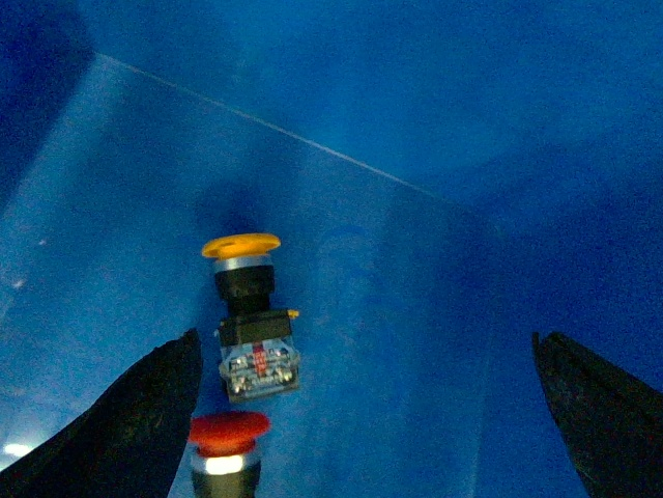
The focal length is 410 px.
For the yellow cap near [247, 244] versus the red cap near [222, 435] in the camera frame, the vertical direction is up.
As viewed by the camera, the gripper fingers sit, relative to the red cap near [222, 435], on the right.
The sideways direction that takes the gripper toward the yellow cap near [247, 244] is left.
